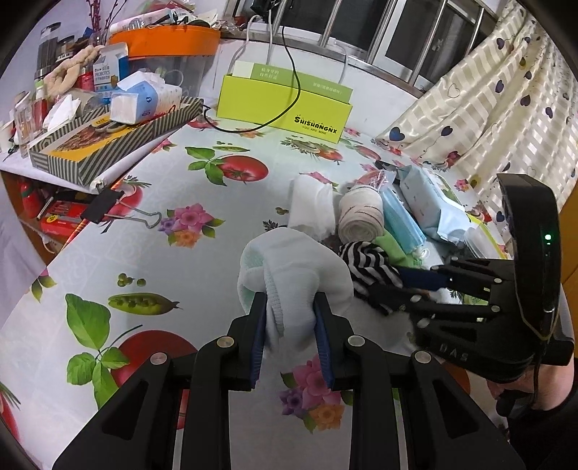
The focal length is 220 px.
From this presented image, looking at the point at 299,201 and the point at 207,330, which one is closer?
the point at 207,330

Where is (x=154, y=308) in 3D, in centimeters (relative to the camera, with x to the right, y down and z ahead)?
(-9.2, 4.6, 13.0)

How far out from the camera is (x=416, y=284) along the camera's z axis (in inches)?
6.67

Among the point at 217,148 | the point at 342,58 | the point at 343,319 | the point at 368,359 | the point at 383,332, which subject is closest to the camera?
the point at 368,359

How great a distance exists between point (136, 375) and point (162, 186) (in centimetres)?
21.1

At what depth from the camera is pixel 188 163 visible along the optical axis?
0.826ft

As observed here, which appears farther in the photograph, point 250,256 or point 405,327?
point 405,327

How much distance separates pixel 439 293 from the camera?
0.214m

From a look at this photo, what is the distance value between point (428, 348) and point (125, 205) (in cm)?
27.7

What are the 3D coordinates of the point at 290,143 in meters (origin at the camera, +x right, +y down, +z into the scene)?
(0.006, -0.177, 0.371)

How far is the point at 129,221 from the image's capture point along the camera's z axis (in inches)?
6.67

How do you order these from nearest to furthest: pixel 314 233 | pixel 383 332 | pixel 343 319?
pixel 343 319, pixel 383 332, pixel 314 233

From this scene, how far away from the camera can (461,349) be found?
3.16 inches

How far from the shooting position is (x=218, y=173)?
252mm

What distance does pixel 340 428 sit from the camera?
104 mm

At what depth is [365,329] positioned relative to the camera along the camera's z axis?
0.162 metres

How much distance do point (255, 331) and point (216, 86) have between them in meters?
0.674

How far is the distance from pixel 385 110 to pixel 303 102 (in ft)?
1.029

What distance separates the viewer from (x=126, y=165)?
0.746 feet

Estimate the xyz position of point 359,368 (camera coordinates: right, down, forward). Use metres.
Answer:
(0.025, 0.043, 0.064)

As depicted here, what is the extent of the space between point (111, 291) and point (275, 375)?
5.21 inches

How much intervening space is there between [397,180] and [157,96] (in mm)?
484

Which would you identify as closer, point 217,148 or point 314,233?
point 314,233
